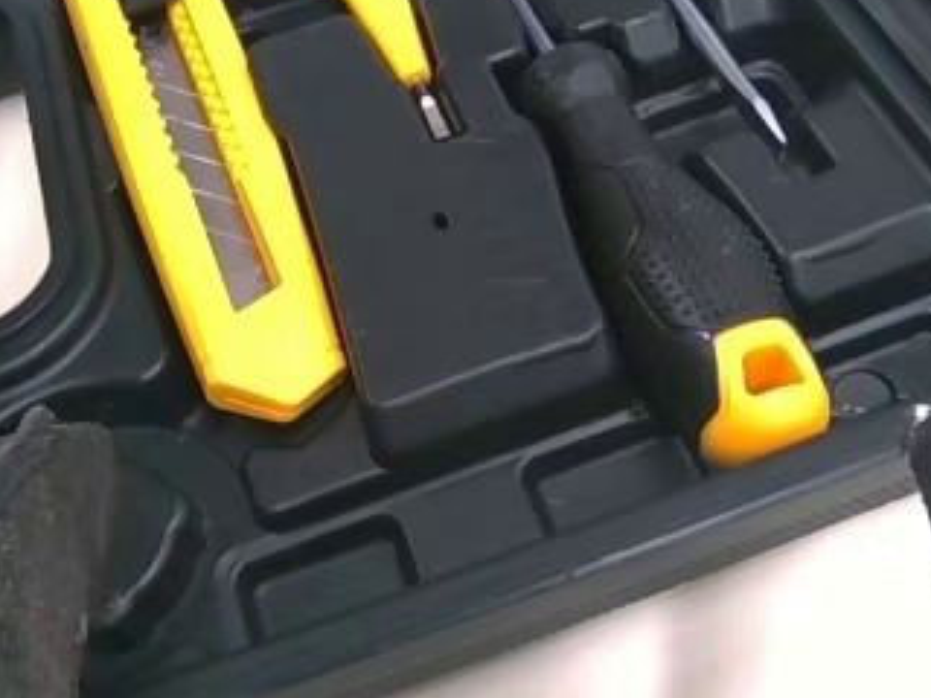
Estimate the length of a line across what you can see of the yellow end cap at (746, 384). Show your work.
Actual size ≈ 1.8 cm
Edge pixels: (721, 335), (780, 452)
Apparent size = √((780 − 721)² + (452 − 335)²) = 131 px
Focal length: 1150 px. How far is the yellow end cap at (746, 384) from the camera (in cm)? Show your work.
Distance from the camera = focal length × actual size ÷ apparent size = 1150 × 1.8 ÷ 131 = 15.8 cm
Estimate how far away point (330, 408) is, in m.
0.17
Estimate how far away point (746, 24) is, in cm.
20.0
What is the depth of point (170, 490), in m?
0.17
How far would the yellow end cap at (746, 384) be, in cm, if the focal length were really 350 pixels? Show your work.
Distance from the camera = focal length × actual size ÷ apparent size = 350 × 1.8 ÷ 131 = 4.8 cm
